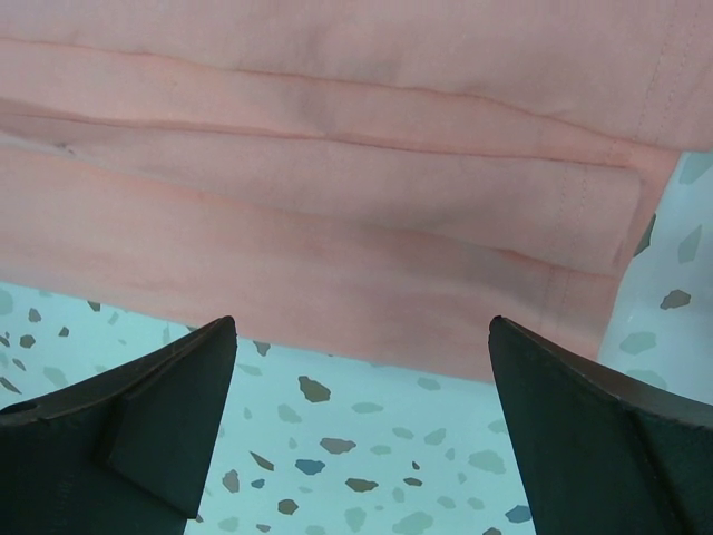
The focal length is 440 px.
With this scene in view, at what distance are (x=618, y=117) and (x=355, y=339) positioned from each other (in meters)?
0.145

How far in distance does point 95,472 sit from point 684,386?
22.2cm

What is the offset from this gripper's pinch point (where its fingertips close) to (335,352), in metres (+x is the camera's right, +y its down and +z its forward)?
(-0.014, 0.022, 0.074)

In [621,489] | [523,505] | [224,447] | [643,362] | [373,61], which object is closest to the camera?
[621,489]

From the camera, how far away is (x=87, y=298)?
245 mm

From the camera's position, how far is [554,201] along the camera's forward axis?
0.173 meters

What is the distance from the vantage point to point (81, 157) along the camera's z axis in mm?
210

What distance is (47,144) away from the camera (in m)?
0.211

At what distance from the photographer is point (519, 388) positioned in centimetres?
12.0

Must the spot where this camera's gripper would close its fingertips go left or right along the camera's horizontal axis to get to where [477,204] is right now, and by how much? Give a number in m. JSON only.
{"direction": "right", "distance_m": 0.047}

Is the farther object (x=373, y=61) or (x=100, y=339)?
(x=100, y=339)

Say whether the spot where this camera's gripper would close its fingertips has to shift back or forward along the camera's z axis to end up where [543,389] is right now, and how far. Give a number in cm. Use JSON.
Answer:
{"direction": "back", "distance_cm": 4.5}

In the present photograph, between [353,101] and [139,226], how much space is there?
0.412 ft

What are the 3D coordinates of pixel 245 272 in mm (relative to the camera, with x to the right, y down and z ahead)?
(-59, -1, 216)

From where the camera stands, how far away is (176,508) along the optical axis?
10.2cm

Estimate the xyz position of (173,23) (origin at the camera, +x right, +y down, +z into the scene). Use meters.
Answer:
(-0.079, -0.103, 0.177)

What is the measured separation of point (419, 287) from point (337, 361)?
0.200 feet

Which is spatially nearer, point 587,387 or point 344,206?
point 587,387

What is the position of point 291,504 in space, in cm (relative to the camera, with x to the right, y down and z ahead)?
(-4.7, 14.5, 27.5)

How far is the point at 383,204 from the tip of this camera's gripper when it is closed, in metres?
0.062

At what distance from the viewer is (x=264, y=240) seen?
207mm

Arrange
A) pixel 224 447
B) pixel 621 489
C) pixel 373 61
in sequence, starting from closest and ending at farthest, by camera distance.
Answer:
pixel 621 489 → pixel 373 61 → pixel 224 447

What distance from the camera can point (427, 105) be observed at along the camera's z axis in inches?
6.69

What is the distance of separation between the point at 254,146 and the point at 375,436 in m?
0.161

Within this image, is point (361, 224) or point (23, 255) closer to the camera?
point (361, 224)

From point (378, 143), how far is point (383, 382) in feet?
0.387

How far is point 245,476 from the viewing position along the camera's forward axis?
274mm
